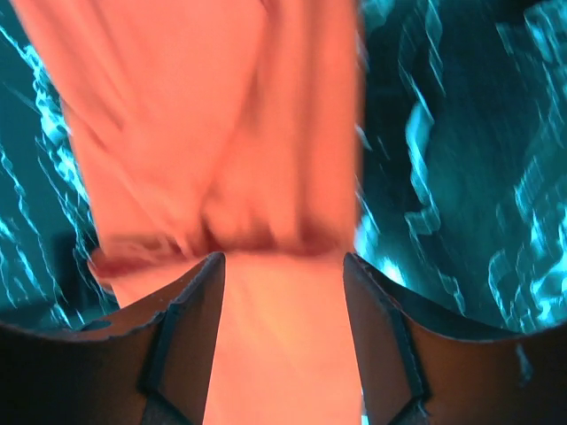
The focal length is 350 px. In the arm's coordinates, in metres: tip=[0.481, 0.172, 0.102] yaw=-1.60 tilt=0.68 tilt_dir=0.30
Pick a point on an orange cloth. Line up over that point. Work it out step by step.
Orange cloth: pixel (211, 111)
Spot straight below the gripper: (316, 217)
Gap right in the picture ≈ -0.066 m
Gap up in the picture ≈ 0.068 m
Picture right, in the arm's axes = (cos(yaw), sin(yaw)) = (cos(-1.60), sin(-1.60)) = (-0.029, -1.000)
Picture up, in the arm's axes = (-sin(yaw), cos(yaw)) = (1.000, -0.029)
Move = gap right · picture right + gap up · picture up = -0.066 · (-0.029, -1.000) + 0.068 · (1.000, -0.029) = (0.070, 0.064) m
Target = tip + move = (0.481, 0.172) + (0.070, 0.064) = (0.551, 0.236) m
Length of the move = √(0.070² + 0.064²) = 0.095 m
Lined up to begin with (within 0.02 m)? 0.095 ≥ 0.02, so no
